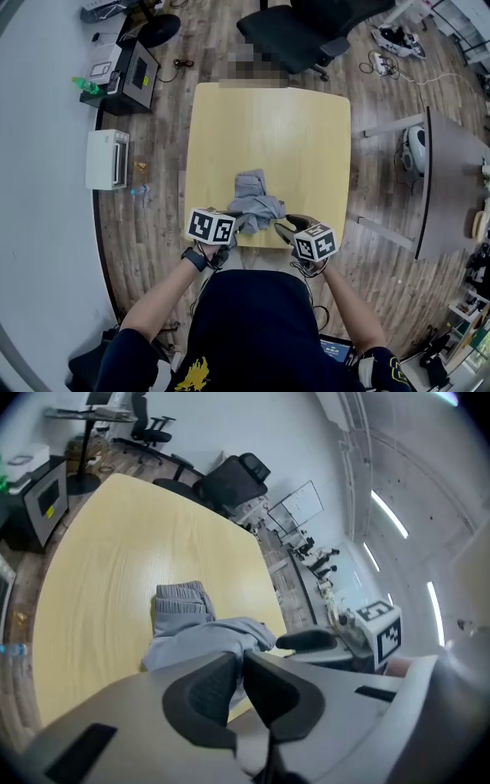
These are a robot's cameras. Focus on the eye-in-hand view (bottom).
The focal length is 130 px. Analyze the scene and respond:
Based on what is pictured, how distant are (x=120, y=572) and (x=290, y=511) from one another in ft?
13.600

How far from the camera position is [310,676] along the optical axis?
0.216ft

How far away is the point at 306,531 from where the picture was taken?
4821mm

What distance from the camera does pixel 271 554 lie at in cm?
316.5

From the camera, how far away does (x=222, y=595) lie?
0.307 metres

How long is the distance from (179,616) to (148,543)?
0.551 feet

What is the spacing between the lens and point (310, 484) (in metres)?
2.515

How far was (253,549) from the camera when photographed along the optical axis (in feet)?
1.768

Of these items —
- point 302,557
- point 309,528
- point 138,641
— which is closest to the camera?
point 138,641

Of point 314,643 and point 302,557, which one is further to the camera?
point 302,557

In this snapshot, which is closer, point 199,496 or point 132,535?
point 132,535

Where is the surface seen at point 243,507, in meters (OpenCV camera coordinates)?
(-0.028, -2.098, 3.012)

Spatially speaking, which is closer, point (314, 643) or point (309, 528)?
point (314, 643)

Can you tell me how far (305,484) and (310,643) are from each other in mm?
3861

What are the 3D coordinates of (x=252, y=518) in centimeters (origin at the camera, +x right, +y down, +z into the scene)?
(20.6, -179.0, 305.6)

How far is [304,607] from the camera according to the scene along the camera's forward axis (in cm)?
92.2

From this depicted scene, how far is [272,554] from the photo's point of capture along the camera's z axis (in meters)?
3.196

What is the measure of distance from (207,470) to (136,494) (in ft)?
10.069

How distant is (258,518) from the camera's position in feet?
10.102

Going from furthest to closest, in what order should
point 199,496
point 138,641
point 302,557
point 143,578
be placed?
point 302,557 > point 199,496 > point 143,578 > point 138,641

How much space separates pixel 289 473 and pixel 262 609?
3846 mm

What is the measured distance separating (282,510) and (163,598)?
4.126 m

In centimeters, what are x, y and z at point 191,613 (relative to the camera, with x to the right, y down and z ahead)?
(-9.8, 4.7, 21.9)
